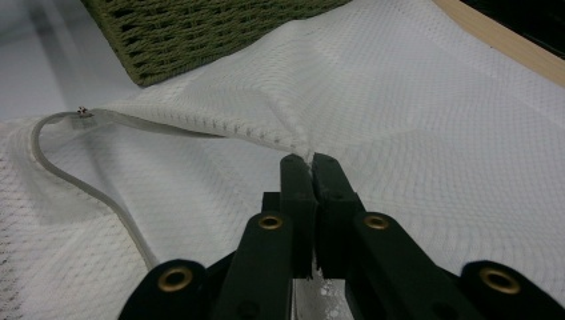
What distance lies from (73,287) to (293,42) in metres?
0.286

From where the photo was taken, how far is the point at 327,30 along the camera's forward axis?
33.8 centimetres

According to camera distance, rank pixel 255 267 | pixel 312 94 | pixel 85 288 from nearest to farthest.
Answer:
pixel 255 267, pixel 85 288, pixel 312 94

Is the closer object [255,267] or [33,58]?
[255,267]

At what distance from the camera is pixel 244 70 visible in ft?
0.940

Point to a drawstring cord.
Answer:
(87,186)

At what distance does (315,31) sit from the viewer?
1.095 ft

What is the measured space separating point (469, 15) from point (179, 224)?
1.557 feet

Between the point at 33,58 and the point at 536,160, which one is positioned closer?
the point at 536,160

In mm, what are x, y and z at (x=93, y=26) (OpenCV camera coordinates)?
(-212, -150, 323)

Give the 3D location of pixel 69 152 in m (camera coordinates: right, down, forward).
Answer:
(-0.171, -0.006, 0.231)

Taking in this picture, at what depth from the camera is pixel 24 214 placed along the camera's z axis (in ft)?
0.660

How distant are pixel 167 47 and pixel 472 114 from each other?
0.970 ft

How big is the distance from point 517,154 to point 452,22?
0.190m

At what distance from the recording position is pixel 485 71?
31.6cm

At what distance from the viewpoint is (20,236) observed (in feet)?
0.634

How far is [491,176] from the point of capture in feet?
0.788

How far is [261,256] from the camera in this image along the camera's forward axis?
6.0cm
